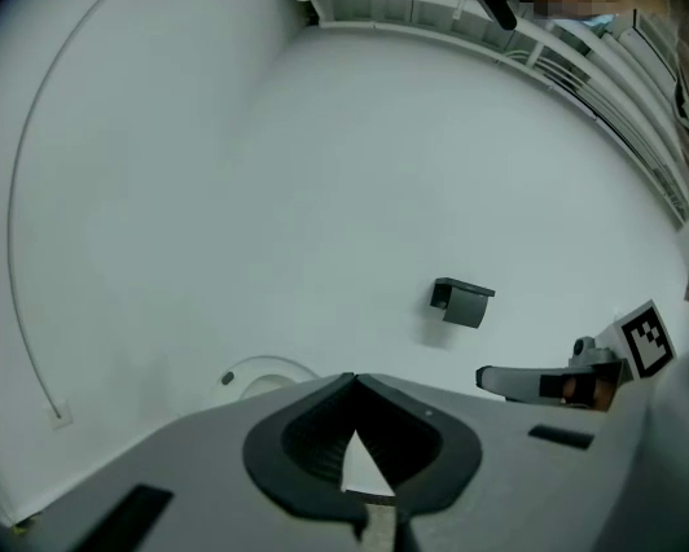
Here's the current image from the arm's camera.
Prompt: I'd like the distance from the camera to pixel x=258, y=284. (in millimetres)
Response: 721 millimetres

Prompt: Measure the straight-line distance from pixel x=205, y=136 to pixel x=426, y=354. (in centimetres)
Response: 126.9 centimetres

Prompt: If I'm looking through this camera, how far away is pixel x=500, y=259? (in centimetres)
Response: 63.2 centimetres

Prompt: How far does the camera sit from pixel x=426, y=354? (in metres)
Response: 0.638 metres

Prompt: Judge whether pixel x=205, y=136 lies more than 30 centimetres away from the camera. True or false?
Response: True

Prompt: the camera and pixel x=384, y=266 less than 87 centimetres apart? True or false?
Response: True

